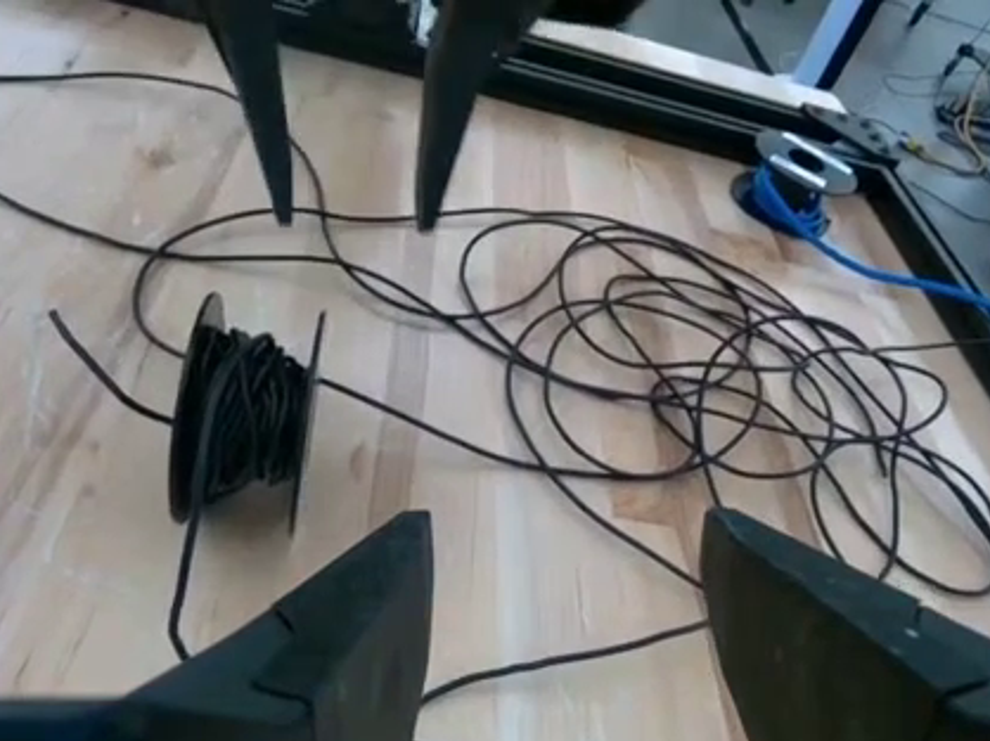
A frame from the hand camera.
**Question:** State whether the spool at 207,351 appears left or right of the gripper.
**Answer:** Left

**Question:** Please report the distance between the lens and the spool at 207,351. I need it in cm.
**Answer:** 21.5 centimeters

